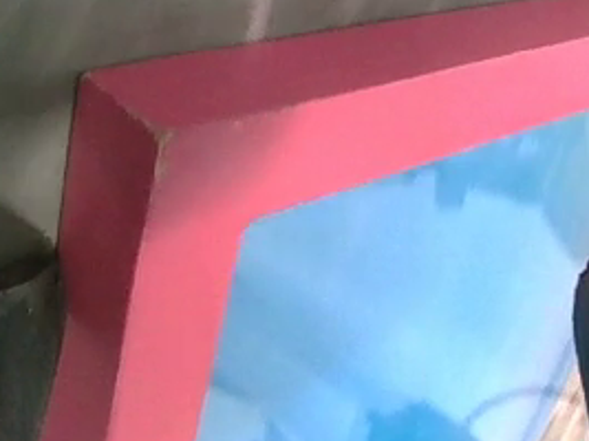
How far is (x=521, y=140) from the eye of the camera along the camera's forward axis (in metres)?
0.233

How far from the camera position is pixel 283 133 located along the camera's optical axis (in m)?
0.145

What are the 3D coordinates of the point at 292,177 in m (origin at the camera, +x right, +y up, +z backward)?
(0.000, 0.007, -0.153)

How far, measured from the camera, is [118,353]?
14.7cm

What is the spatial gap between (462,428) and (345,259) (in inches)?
5.65

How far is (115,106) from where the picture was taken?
0.434ft

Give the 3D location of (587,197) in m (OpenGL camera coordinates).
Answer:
(0.092, 0.007, -0.293)

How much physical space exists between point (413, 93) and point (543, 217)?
0.124 m

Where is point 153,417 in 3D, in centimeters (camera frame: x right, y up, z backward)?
(-2.3, -3.2, -16.1)

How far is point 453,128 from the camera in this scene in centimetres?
18.3

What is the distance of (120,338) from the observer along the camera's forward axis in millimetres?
145

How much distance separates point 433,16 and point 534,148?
6.8cm

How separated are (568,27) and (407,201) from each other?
5.2 centimetres

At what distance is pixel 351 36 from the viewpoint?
16.9 cm

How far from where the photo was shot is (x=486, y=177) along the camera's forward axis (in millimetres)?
232

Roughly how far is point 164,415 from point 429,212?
8.5cm

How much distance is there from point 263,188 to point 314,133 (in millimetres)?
12

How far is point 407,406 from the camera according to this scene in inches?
10.89
